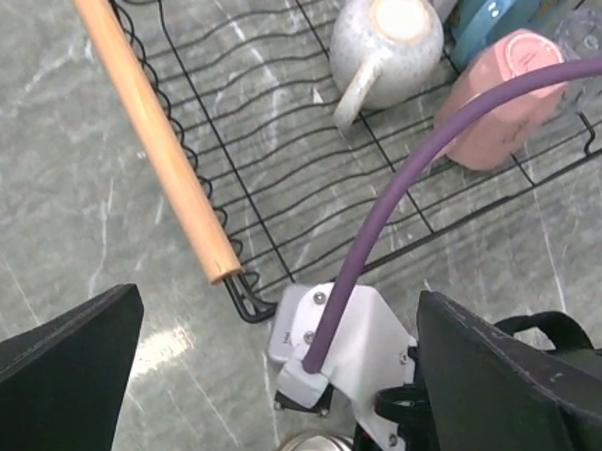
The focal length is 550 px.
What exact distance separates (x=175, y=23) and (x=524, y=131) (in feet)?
1.128

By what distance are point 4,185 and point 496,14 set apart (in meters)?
0.444

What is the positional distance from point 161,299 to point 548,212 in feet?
1.248

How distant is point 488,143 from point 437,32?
101 millimetres

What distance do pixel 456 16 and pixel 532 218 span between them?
8.41 inches

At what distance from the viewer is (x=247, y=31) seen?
21.70 inches

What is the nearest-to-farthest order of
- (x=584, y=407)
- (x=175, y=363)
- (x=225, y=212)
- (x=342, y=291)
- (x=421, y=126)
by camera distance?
(x=584, y=407) < (x=342, y=291) < (x=175, y=363) < (x=225, y=212) < (x=421, y=126)

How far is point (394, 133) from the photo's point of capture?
540 mm

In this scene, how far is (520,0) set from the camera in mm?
467

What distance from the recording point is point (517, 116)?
43.1 centimetres

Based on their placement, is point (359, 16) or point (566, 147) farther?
point (566, 147)

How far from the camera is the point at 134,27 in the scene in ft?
1.744

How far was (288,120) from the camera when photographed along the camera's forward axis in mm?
527

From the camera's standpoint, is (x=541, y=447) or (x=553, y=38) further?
(x=553, y=38)

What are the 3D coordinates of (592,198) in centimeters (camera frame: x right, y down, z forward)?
(29.8, -2.7, 55.6)

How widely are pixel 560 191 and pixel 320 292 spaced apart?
1.326 ft

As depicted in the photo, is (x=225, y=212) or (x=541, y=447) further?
(x=225, y=212)

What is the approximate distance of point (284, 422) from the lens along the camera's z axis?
446 millimetres

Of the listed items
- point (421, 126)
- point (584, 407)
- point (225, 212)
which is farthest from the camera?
point (421, 126)

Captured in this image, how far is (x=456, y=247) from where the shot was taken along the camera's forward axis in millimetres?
516

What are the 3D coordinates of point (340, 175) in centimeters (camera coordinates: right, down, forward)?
(3.7, -4.7, 51.9)

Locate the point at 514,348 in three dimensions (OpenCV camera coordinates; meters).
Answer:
(0.039, 0.023, 0.100)

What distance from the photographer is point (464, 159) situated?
0.499 meters
